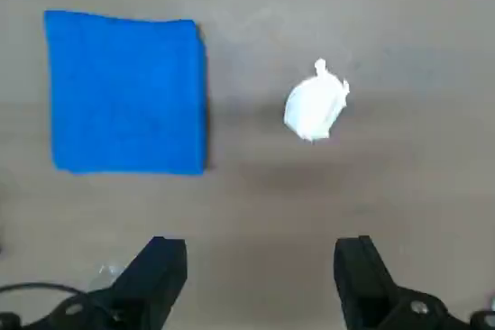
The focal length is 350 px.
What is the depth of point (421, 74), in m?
0.437
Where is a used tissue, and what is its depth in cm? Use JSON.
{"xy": [316, 104], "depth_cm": 40.5}
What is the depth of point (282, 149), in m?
0.454
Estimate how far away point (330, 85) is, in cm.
40.6
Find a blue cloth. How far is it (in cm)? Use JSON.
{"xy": [125, 91], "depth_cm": 39.9}
